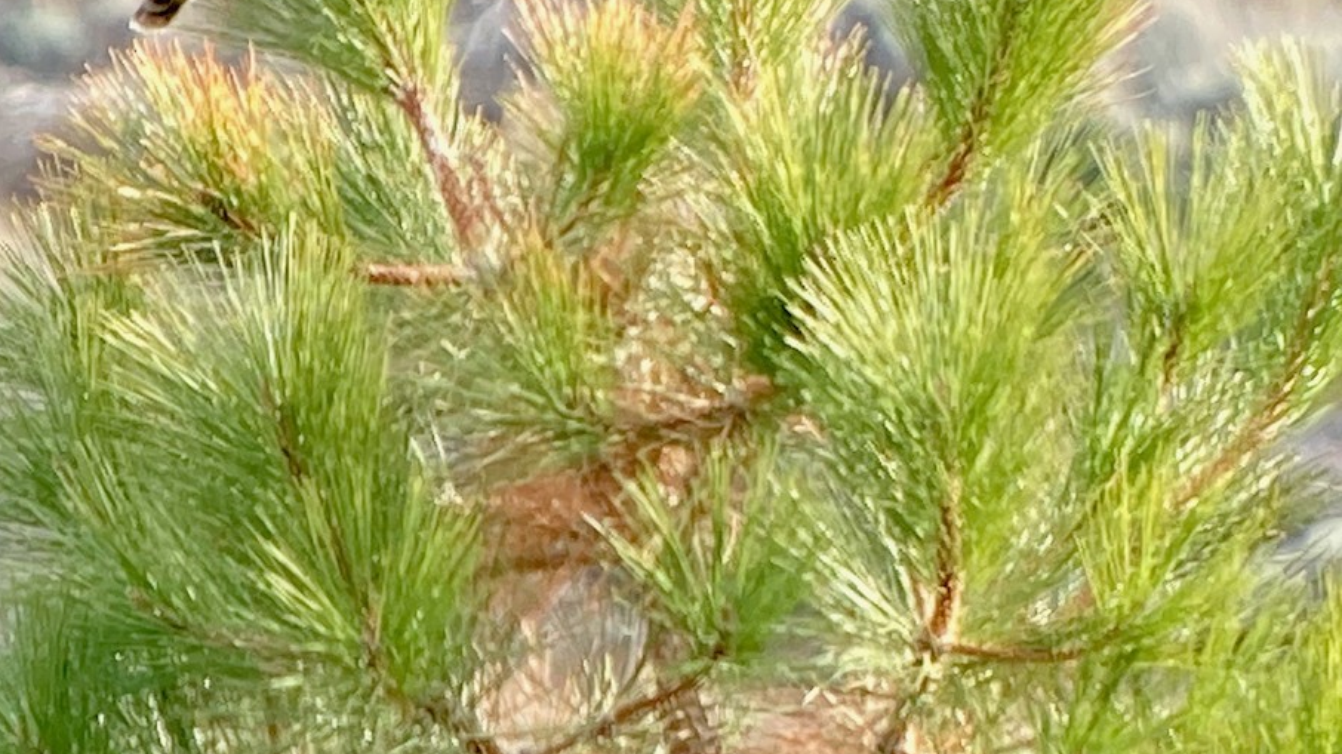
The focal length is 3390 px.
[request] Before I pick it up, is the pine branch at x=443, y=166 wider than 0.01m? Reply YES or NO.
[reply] YES
